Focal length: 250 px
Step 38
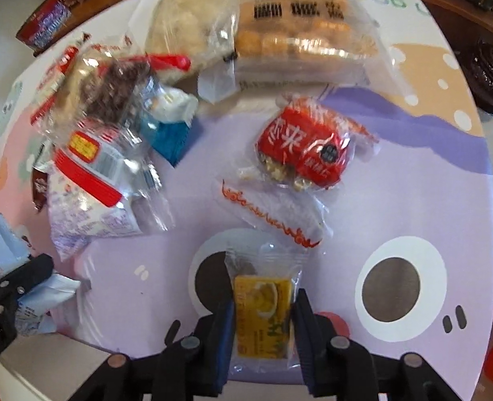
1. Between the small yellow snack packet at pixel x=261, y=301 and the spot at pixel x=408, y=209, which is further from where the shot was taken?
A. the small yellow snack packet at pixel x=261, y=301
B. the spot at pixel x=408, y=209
B. the spot at pixel x=408, y=209
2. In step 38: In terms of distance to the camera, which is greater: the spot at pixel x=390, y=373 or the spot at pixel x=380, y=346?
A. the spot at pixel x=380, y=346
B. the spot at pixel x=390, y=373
A. the spot at pixel x=380, y=346
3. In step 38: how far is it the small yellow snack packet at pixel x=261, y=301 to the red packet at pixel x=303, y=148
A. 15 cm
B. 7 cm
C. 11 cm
B. 7 cm
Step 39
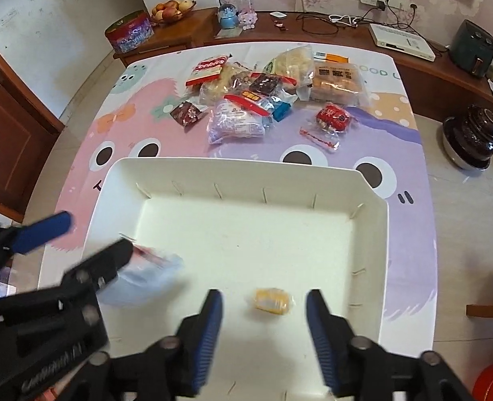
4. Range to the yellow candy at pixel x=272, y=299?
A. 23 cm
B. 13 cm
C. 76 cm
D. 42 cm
A. 23 cm
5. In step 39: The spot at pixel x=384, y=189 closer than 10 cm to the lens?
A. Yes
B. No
B. No
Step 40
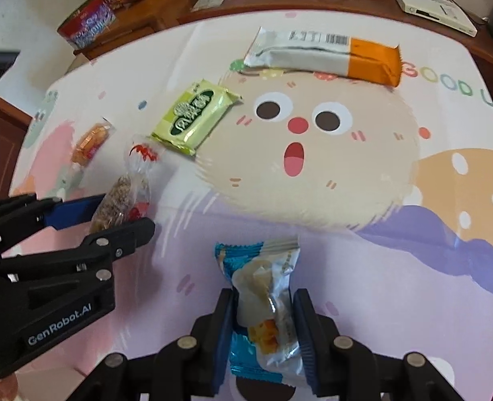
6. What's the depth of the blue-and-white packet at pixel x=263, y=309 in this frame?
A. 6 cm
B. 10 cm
B. 10 cm
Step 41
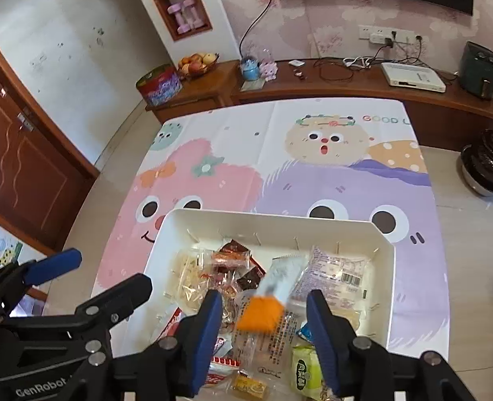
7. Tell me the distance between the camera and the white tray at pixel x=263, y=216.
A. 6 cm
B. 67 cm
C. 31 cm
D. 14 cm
C. 31 cm
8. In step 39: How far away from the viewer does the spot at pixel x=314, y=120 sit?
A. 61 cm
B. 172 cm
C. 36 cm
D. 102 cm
C. 36 cm
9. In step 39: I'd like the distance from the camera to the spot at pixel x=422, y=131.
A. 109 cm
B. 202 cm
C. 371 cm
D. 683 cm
A. 109 cm
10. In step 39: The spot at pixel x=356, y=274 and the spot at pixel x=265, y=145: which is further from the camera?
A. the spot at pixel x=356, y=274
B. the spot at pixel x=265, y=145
B. the spot at pixel x=265, y=145
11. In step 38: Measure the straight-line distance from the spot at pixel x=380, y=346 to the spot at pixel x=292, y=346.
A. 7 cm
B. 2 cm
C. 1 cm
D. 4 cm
A. 7 cm
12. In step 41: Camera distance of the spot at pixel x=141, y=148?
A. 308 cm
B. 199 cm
B. 199 cm
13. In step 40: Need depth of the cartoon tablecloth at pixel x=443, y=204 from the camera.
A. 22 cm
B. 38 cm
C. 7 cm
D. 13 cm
D. 13 cm
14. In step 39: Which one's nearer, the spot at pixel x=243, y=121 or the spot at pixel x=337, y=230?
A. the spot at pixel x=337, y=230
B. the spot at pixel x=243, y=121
A. the spot at pixel x=337, y=230
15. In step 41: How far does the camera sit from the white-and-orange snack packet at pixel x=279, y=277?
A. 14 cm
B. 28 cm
B. 28 cm
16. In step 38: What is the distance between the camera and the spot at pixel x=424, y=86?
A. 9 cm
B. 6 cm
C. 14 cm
C. 14 cm
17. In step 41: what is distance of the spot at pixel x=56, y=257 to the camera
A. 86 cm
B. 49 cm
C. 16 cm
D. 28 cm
C. 16 cm
